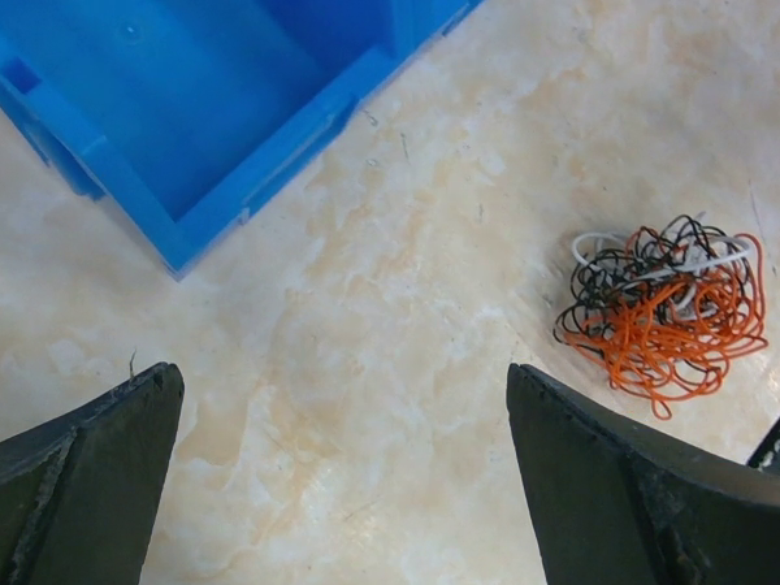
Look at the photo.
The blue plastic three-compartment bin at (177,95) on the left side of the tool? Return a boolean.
True
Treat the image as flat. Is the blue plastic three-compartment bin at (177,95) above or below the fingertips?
Above
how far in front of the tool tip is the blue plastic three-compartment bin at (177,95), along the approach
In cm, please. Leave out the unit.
18.7
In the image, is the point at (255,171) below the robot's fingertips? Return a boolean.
False
